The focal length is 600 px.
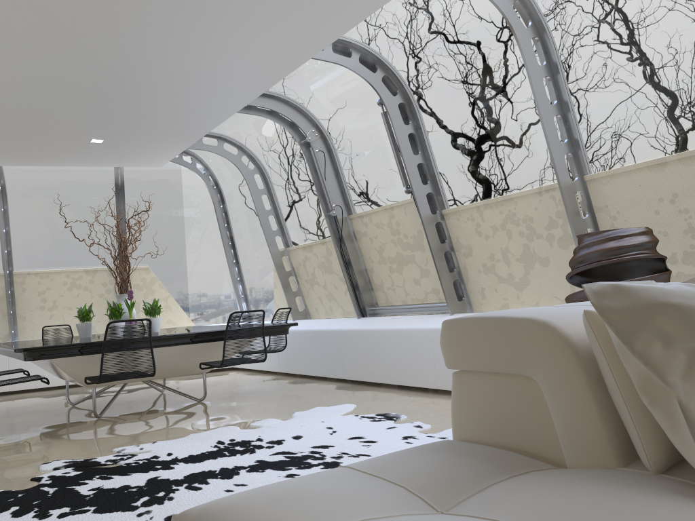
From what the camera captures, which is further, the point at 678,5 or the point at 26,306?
the point at 26,306

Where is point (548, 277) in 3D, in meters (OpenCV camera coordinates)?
(1.70, 0.14, 5.08)

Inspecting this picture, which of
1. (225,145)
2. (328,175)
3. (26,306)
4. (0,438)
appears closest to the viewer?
(0,438)

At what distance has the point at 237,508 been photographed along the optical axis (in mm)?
1320

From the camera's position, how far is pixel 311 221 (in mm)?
7751

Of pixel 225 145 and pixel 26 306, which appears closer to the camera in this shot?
pixel 225 145

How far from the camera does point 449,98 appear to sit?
539 centimetres

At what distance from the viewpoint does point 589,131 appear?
4469mm

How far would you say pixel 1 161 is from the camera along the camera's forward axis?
717cm

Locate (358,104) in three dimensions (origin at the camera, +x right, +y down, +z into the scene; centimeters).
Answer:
(12, -162, 624)

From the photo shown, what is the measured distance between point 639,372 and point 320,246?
20.9 feet

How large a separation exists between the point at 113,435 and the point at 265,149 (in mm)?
4273

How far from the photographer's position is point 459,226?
5.69 metres

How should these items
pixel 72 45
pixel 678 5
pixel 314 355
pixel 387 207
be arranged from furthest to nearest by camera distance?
pixel 314 355, pixel 387 207, pixel 72 45, pixel 678 5

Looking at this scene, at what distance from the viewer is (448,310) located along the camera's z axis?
228 inches

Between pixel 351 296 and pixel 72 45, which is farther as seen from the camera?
pixel 351 296

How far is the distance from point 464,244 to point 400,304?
1.28 meters

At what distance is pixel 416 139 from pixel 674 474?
4.69 metres

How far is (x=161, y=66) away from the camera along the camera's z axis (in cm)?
479

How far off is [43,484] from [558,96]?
170 inches

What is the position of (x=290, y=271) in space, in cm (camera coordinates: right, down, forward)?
(-79, 15, 836)

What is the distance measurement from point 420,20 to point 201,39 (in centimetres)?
180

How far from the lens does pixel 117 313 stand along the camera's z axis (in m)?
6.10
